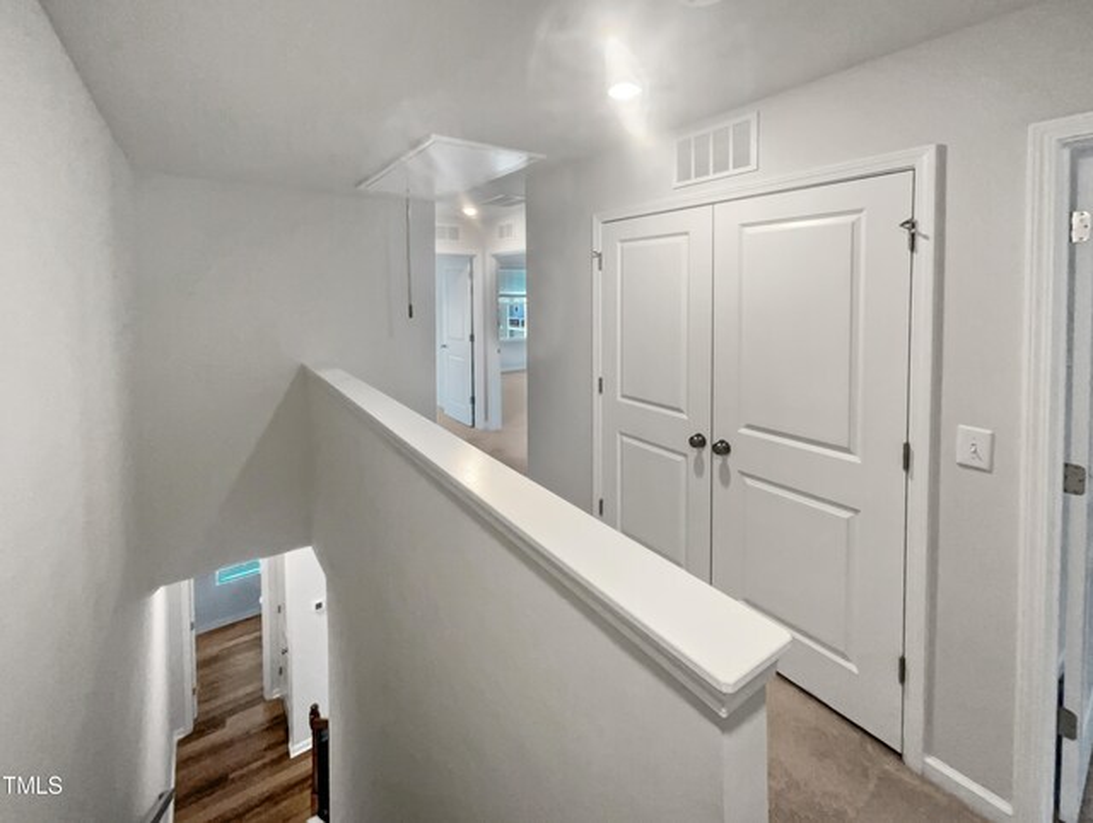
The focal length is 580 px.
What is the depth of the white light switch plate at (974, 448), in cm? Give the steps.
Endpoints: (974, 426), (974, 470)
Actual size: about 12.5 cm
Size in pixels = 470 - 426 = 44 px
Depth = focal length * actual size / size in pixels = 580 * 12.5 / 44 = 164.8 cm
